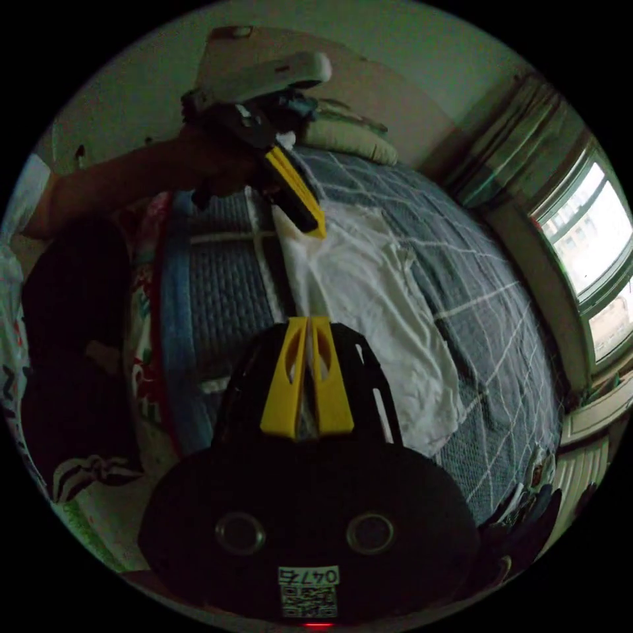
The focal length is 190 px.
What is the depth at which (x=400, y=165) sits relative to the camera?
84.8 cm

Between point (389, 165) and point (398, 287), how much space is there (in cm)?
84.1

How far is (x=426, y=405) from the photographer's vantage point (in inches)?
9.20

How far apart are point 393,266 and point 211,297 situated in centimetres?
30.7

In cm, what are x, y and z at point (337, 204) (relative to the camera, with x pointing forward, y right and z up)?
(35.4, 4.0, 25.0)

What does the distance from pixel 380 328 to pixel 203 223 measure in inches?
11.94

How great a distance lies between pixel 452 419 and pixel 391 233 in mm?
390

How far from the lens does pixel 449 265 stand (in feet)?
1.40

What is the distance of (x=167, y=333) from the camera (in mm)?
160

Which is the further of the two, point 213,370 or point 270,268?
point 270,268

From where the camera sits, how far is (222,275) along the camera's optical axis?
0.21 m

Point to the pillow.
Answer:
(347, 136)

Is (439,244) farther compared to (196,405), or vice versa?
(439,244)

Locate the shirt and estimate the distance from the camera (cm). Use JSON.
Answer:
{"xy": [370, 310], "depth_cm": 26.0}

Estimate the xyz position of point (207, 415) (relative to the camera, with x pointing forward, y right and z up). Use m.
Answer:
(0.145, -0.106, -0.090)

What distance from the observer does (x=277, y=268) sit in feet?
0.78

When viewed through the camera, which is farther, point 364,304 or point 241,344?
point 364,304

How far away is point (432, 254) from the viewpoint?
408mm

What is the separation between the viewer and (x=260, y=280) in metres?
0.22
